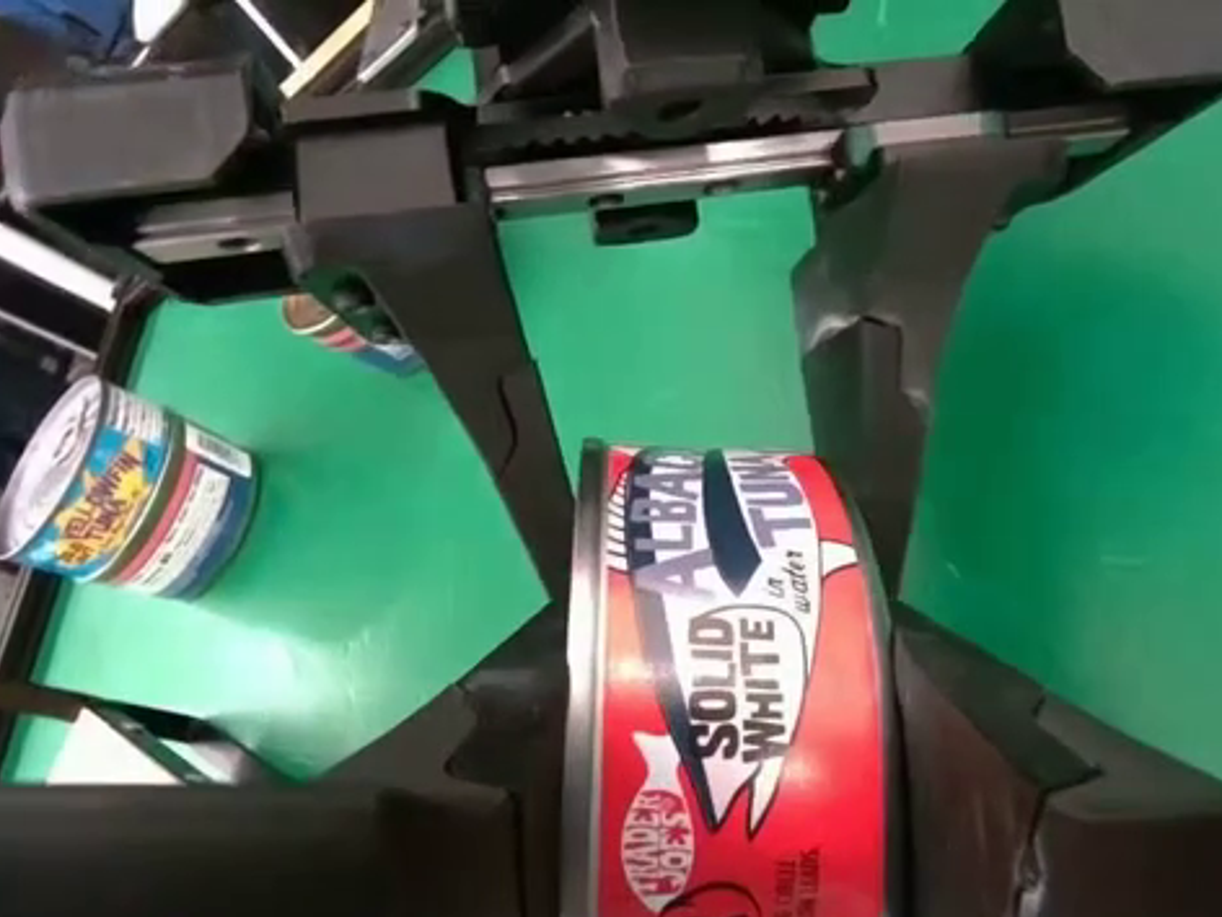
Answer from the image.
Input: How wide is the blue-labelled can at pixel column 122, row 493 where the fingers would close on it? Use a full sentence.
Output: The width of the blue-labelled can at pixel column 122, row 493 is 10.6 cm.
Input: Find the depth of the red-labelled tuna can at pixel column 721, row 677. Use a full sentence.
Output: In this image, the depth of the red-labelled tuna can at pixel column 721, row 677 is roughly 8.2 cm.
